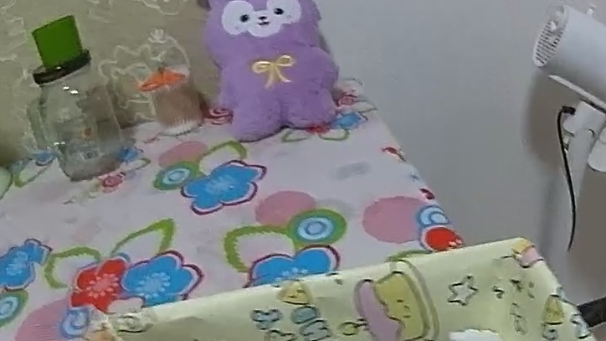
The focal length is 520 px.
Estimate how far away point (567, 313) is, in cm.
17.9
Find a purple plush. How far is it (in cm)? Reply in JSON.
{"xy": [261, 31], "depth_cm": 54.4}
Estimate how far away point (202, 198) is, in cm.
48.5
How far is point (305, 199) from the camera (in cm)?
45.5
